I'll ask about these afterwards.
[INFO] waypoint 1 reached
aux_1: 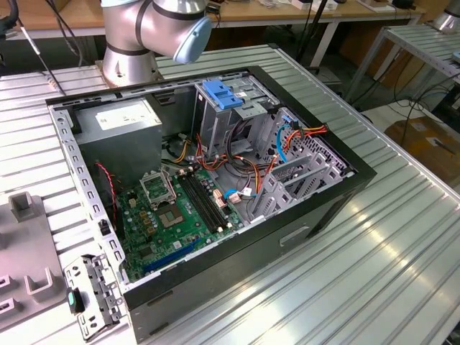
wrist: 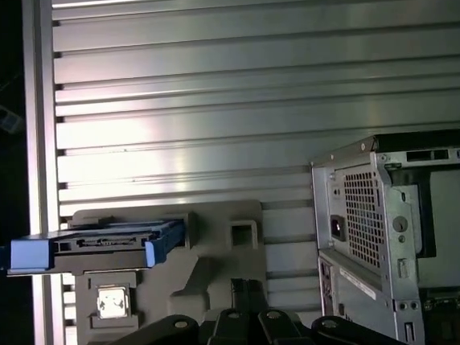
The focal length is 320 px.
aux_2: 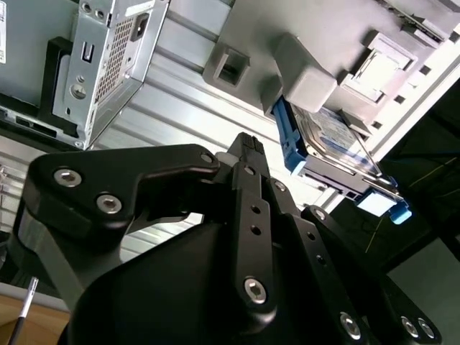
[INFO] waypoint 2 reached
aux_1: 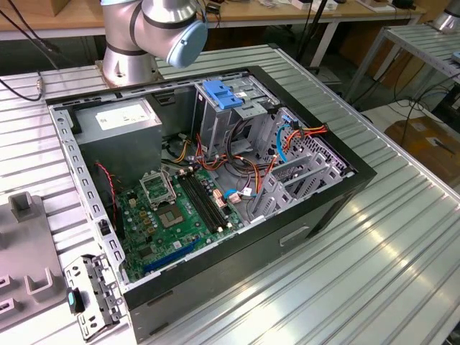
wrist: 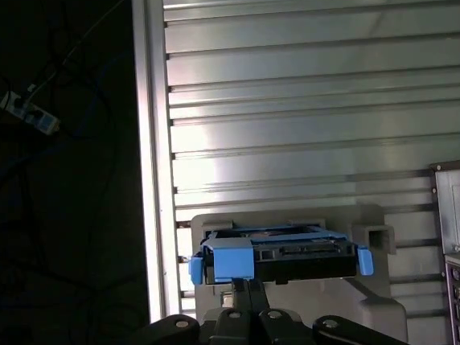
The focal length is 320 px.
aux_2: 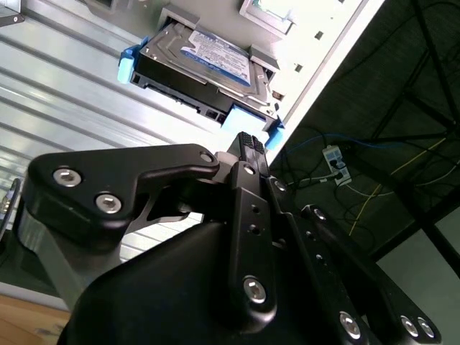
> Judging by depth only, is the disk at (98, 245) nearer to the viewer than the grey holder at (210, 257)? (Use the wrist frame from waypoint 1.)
yes
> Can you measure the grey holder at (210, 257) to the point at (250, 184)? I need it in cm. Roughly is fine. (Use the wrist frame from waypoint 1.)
9 centimetres
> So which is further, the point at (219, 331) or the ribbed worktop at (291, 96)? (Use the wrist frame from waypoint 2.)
the ribbed worktop at (291, 96)
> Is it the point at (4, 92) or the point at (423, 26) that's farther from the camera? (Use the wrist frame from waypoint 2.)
the point at (4, 92)
